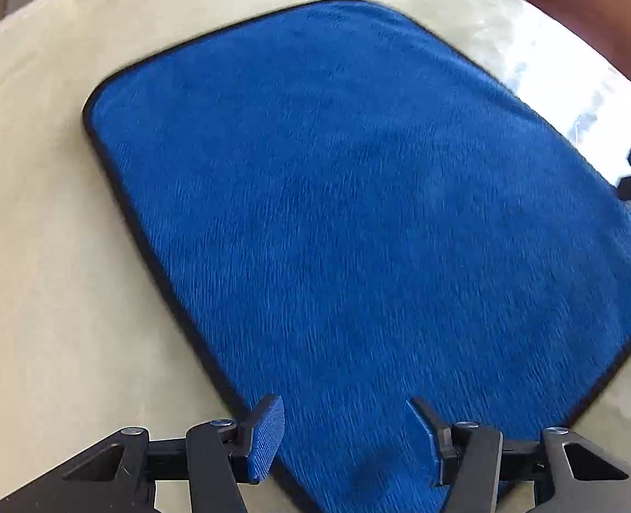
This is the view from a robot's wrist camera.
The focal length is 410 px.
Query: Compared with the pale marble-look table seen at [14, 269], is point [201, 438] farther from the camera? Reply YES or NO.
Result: NO
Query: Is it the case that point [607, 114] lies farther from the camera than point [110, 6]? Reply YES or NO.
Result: NO
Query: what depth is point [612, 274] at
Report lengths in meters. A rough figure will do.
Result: 0.20
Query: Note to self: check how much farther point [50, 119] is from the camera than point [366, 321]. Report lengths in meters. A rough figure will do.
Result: 0.08
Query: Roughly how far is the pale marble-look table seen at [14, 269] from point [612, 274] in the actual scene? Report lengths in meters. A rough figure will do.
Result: 0.37
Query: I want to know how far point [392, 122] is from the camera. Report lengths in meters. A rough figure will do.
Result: 0.25
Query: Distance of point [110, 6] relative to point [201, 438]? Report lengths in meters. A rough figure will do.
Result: 0.49
